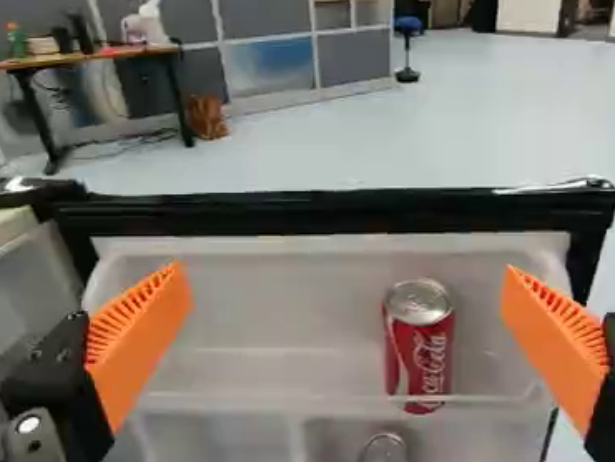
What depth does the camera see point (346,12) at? about 356.3cm
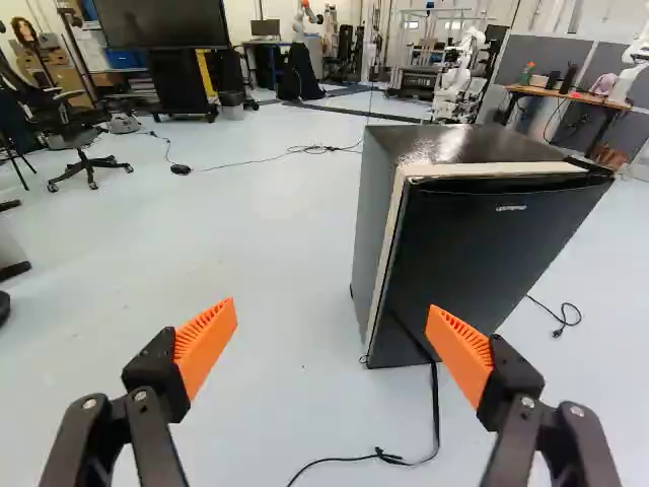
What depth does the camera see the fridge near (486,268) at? about 63.0cm
